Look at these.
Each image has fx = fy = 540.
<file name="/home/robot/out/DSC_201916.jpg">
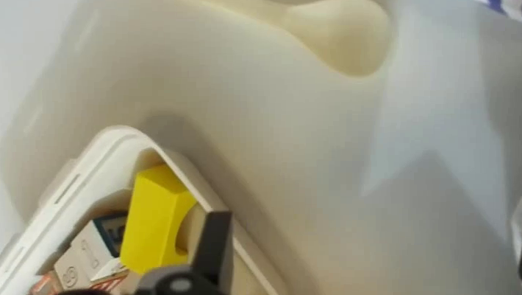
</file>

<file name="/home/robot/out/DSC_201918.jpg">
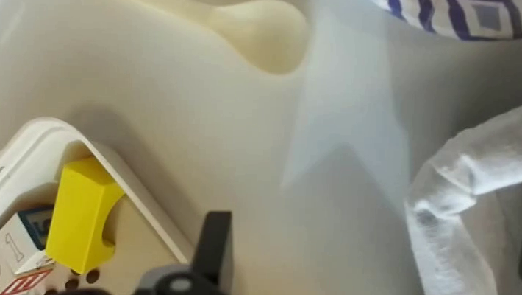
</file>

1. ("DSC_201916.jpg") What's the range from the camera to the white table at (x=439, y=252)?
0.266 m
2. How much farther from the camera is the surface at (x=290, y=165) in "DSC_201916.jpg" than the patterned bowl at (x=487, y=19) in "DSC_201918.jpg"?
0.084 m
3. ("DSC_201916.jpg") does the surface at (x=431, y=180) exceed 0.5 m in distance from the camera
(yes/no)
No
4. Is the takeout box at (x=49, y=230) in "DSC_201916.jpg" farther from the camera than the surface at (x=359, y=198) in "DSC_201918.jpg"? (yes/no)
Yes
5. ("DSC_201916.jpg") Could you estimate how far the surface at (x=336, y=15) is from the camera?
0.257 m
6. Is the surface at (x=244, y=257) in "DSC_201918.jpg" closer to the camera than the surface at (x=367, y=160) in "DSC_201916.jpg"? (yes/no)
No
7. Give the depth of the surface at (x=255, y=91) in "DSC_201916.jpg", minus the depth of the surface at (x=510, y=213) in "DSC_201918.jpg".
0.050 m
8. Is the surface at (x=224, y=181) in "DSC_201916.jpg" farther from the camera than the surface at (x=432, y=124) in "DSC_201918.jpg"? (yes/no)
Yes
